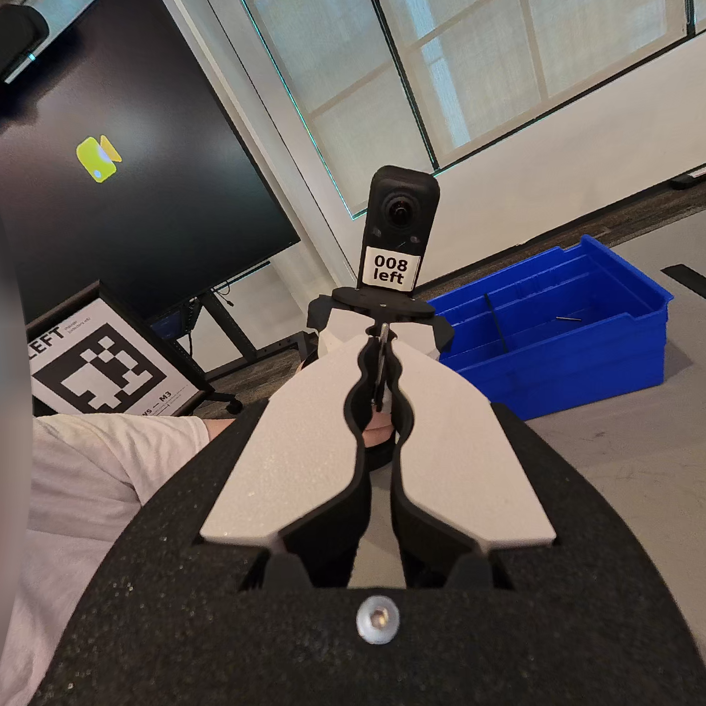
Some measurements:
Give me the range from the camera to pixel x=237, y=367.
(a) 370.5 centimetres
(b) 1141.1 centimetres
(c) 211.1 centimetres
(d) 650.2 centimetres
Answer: (c) 211.1 centimetres
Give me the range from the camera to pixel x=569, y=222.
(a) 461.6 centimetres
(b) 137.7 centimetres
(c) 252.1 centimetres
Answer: (c) 252.1 centimetres
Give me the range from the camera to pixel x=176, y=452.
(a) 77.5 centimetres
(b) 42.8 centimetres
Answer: (b) 42.8 centimetres
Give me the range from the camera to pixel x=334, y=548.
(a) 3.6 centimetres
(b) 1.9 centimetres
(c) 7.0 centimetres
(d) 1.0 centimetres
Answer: (c) 7.0 centimetres
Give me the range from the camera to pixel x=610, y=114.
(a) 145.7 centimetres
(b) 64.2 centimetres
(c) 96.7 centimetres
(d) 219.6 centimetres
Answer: (d) 219.6 centimetres
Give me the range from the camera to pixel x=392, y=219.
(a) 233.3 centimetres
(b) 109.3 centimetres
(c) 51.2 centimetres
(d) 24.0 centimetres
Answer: (d) 24.0 centimetres
